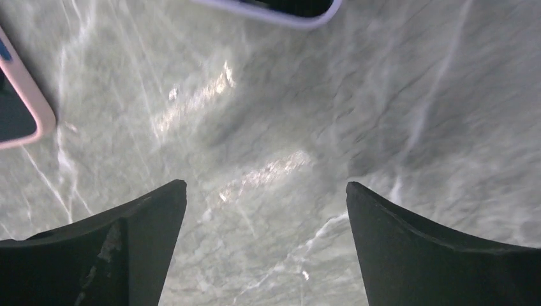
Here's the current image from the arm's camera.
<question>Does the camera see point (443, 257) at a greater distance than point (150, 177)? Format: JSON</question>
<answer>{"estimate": false}</answer>
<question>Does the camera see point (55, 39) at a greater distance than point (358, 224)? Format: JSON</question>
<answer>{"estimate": true}</answer>
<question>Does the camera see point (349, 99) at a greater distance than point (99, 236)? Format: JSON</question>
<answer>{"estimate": true}</answer>
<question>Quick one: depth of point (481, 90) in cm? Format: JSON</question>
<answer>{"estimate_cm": 12.6}</answer>
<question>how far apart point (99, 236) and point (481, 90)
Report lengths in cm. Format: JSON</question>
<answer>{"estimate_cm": 16.2}</answer>
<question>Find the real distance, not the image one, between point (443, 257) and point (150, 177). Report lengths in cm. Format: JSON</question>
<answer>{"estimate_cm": 17.1}</answer>
